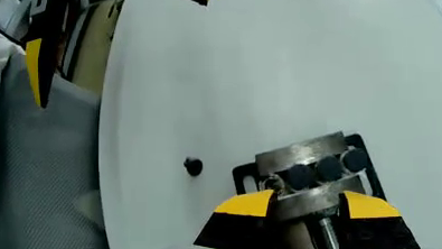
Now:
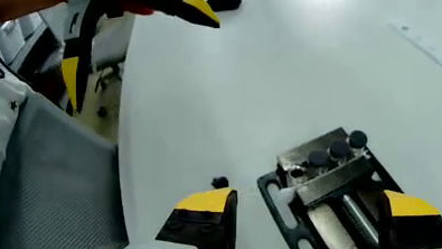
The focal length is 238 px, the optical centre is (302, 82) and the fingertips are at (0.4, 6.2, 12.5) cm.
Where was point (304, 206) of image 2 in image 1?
[279, 222]
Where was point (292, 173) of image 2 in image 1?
[269, 182]
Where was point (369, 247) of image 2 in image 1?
out of view
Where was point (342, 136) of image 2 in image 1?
[339, 145]
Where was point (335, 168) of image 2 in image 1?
[319, 187]
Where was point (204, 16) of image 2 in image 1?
out of view
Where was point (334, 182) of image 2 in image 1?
[315, 203]
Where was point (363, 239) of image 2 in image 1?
out of view
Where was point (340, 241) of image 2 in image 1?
out of view
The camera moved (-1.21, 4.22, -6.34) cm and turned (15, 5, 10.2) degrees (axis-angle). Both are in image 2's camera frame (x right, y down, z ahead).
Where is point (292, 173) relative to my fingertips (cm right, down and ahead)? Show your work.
Same point in image 1: (269, 182)
Lens distortion: small
Corrected for the turn = (269, 182) rotated by (-15, -5, -10.2) degrees = (268, 276)
Shift in y = 276 - 173 = 103 px
Pixels from centre = 276 - 82 = 194 px
Depth = (focal length · move down - pixels from centre · move ahead) / shift = (238 · 4.22 - 194 · (-6.34)) / 103 = (1004.36 - (-1229.96)) / 103 = 2234.32 / 103 = 21.7 cm
Right of the camera ≈ -1.0 cm
Down from the camera ≈ 8.7 cm
Offset = (right, down, depth) - fingertips = (-1.0, 8.7, 21.7) - (0.4, 6.2, 12.5) = (-1.4, 2.5, 9.2) cm
Is that point where the fingertips would close? no
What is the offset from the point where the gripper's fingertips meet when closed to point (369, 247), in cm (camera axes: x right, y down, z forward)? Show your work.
Same point in image 1: out of view, so can't triangulate
Depth by eye ≈ 17.2 cm
Right of the camera ≈ 6.1 cm
Down from the camera ≈ 14.8 cm
Offset = (right, down, depth) - fingertips = (6.1, 14.8, 17.2) - (0.4, 6.2, 12.5) = (5.7, 8.6, 4.7) cm
Is that point where the fingertips would close? no
